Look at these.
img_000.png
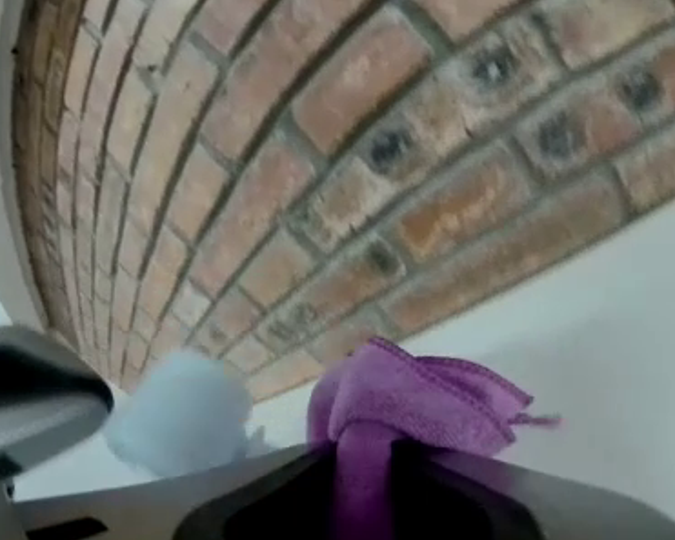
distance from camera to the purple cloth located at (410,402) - 9.2 cm.
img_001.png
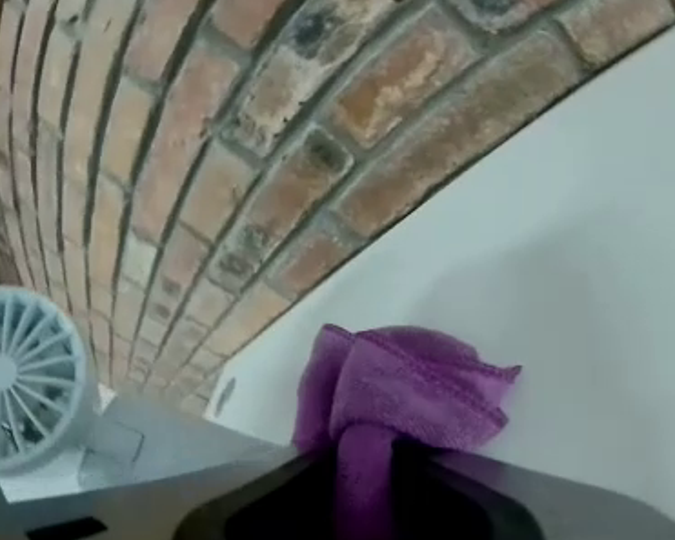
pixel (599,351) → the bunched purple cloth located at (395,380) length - 8.5 cm.
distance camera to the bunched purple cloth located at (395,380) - 9.3 cm.
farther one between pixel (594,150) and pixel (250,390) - Pixel (250,390).
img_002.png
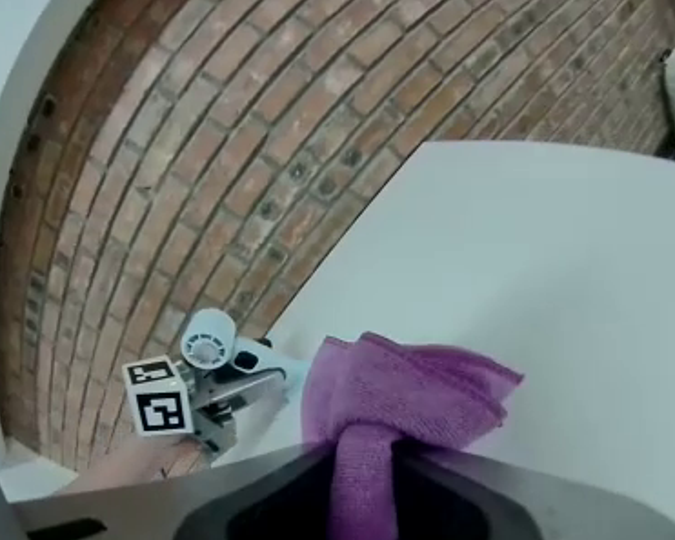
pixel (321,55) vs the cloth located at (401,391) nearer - The cloth located at (401,391).
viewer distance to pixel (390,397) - 9.4 cm.
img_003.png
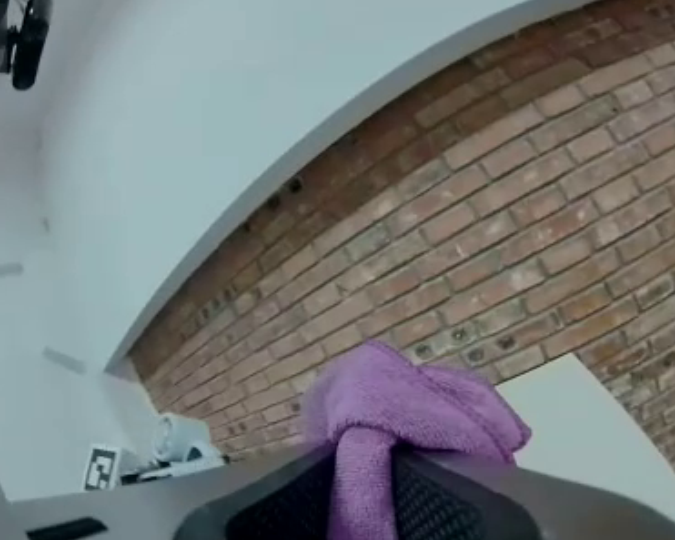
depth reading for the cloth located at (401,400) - 9.1 cm.
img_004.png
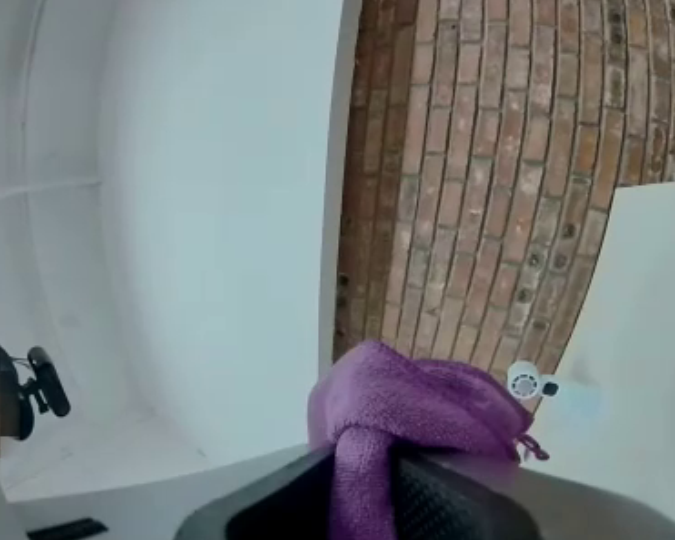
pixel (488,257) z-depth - 64.3 cm.
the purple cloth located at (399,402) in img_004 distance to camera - 9.2 cm.
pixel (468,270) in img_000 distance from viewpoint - 22.8 cm.
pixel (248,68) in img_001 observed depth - 19.0 cm.
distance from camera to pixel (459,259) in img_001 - 17.2 cm.
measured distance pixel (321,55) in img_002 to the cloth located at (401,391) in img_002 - 57.9 cm.
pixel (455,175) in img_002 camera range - 38.1 cm.
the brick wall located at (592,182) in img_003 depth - 43.9 cm.
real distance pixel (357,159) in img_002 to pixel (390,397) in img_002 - 52.3 cm.
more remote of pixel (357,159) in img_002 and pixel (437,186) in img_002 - Pixel (357,159) in img_002.
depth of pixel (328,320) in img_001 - 26.8 cm.
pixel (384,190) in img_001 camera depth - 23.8 cm.
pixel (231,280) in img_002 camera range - 58.6 cm.
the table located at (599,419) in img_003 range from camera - 27.3 cm.
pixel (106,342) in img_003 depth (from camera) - 99.2 cm.
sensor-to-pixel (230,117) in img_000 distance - 22.4 cm.
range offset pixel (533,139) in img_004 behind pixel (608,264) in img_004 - 8.6 cm.
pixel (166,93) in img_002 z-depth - 43.5 cm.
